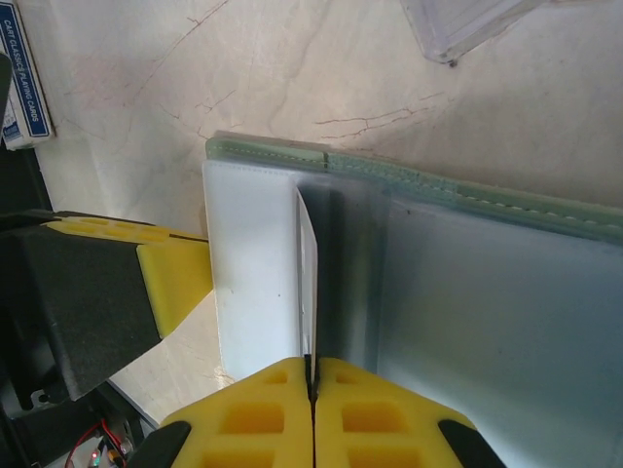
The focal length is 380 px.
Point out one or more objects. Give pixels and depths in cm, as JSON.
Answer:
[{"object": "sage-green card holder", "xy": [505, 200], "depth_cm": 8.4}, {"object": "small playing-card box", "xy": [20, 89], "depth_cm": 25.3}]

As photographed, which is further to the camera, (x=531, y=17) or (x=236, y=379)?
(x=236, y=379)

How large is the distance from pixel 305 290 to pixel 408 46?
0.239ft

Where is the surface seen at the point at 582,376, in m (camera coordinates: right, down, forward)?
(0.060, 0.031, 0.082)

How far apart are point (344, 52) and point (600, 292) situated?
3.21 inches

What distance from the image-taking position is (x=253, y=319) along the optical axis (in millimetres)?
150

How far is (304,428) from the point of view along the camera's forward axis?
2.42 inches

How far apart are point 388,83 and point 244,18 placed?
57 mm

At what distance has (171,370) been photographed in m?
0.250

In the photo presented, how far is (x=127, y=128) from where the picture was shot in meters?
0.197

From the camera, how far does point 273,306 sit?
140 millimetres

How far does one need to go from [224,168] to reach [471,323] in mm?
94

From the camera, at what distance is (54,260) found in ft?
0.392

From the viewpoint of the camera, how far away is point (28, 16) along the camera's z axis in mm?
243

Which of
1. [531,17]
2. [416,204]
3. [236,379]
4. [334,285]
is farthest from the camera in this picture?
[236,379]

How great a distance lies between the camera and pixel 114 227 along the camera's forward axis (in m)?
0.146

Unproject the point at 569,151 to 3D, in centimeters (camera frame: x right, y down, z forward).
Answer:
(5.2, -1.6, 7.5)

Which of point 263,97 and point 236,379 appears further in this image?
point 236,379
